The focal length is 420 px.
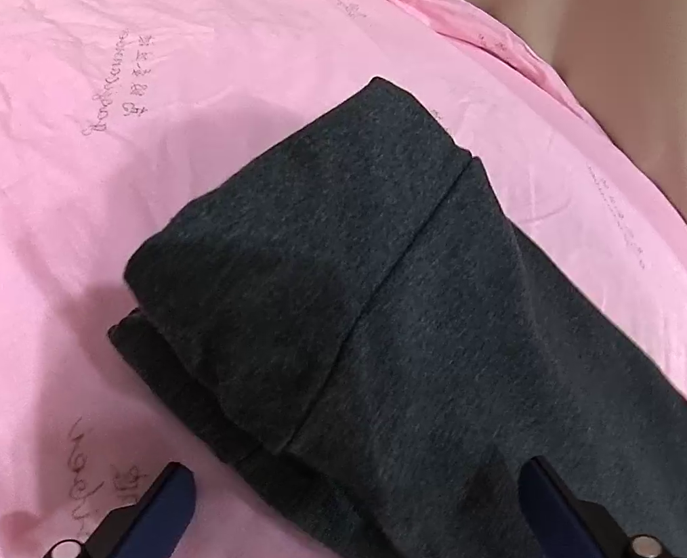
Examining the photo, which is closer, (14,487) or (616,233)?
(14,487)

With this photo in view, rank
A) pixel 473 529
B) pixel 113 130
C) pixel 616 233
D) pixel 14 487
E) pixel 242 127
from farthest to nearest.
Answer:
pixel 616 233
pixel 242 127
pixel 113 130
pixel 473 529
pixel 14 487

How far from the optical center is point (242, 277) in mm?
98

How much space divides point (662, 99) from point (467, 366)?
0.383 meters

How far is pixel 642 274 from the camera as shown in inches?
11.57

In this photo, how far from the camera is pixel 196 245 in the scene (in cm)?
9.5

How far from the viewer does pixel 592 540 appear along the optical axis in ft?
0.200

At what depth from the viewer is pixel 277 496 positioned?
106 mm

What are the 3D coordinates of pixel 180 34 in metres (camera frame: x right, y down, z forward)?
(-0.104, -0.163, 0.223)

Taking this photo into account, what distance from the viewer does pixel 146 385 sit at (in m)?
0.113

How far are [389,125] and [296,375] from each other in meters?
0.093

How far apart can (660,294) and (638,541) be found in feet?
1.084

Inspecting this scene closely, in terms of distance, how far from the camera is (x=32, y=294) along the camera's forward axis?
0.112 metres

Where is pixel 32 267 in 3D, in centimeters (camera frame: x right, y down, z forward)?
(-10.8, -0.9, 11.7)

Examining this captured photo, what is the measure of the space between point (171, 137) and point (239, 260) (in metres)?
0.108

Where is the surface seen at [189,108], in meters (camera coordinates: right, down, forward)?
(-0.075, -0.087, 0.186)

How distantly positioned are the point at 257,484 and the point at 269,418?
3.1 cm

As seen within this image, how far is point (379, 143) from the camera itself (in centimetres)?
13.4

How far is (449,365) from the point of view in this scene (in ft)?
0.400

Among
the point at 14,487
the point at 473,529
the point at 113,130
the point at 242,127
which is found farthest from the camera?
the point at 242,127

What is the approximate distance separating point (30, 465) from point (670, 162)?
1.729 ft

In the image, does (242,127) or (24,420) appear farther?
(242,127)

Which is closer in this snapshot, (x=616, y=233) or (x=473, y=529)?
(x=473, y=529)
